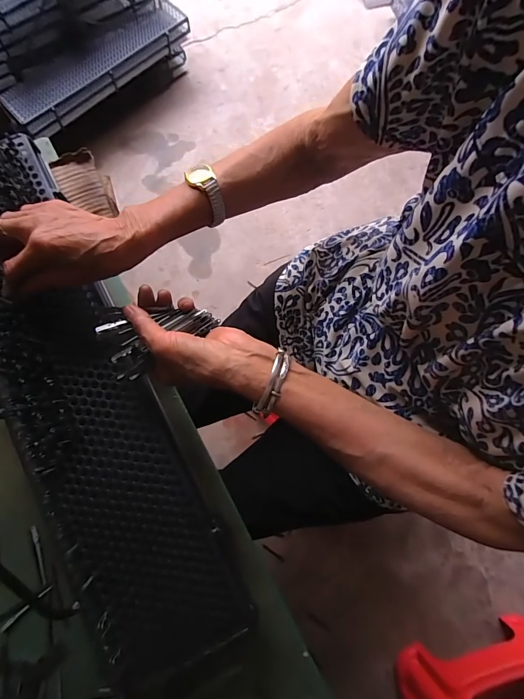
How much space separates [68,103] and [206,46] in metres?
0.60

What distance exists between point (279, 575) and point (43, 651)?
65.9 centimetres

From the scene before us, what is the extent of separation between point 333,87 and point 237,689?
1.60m

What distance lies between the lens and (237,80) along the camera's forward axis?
1239mm

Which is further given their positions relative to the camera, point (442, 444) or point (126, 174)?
point (126, 174)

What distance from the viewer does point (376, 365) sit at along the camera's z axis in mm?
372

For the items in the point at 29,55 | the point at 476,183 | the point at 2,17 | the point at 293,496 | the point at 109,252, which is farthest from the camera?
the point at 29,55

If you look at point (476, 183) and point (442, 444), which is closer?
point (476, 183)

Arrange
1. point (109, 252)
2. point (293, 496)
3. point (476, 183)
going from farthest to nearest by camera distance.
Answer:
point (293, 496)
point (109, 252)
point (476, 183)

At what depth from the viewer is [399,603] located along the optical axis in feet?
3.09

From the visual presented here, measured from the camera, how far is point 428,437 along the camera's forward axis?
0.999 ft

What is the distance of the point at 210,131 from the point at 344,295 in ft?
3.57

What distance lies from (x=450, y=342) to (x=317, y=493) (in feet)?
1.06

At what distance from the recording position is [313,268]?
468 millimetres

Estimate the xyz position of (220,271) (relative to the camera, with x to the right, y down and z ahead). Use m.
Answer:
(-0.135, -0.238, 1.058)

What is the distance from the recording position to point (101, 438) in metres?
0.34

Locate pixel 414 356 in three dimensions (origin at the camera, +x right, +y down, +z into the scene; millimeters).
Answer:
(136, 7, 331)

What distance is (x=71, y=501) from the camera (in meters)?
0.33

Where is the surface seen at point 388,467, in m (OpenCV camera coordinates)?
(0.098, 0.094, 0.285)

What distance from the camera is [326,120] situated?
1.048 feet

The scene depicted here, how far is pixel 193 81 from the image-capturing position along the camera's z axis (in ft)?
4.09

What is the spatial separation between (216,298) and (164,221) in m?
0.70

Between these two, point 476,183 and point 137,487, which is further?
point 137,487
